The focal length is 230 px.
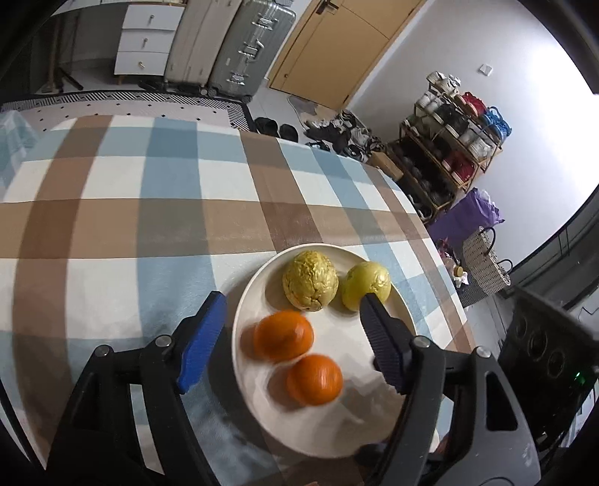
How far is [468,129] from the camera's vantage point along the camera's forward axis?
3.439ft

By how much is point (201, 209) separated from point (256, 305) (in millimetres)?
109

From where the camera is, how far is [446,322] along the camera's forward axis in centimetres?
29.7

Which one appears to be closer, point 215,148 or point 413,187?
point 215,148

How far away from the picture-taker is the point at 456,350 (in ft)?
0.893

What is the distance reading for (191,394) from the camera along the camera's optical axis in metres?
0.118

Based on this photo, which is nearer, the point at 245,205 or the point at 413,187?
the point at 245,205

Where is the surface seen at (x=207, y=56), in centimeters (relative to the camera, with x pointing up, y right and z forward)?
(106.7, -51.8, 100.3)

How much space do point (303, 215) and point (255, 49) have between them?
53.70 inches

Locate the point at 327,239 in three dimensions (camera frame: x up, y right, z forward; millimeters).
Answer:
(-6, 40, 272)

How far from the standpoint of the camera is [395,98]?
175.9 cm

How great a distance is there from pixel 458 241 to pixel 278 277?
1.377 meters

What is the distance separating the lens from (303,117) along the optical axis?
66.79 inches

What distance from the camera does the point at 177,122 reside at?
267 mm

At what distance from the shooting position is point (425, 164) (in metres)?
1.454

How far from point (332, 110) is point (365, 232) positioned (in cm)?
235.5

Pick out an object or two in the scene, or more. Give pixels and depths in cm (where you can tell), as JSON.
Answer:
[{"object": "shoe rack", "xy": [457, 146], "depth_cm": 117.2}, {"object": "cream plate", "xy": [403, 314]}, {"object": "wrinkled yellow fruit", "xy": [310, 280], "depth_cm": 16.7}, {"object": "checked tablecloth", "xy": [124, 209], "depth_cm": 16.8}]
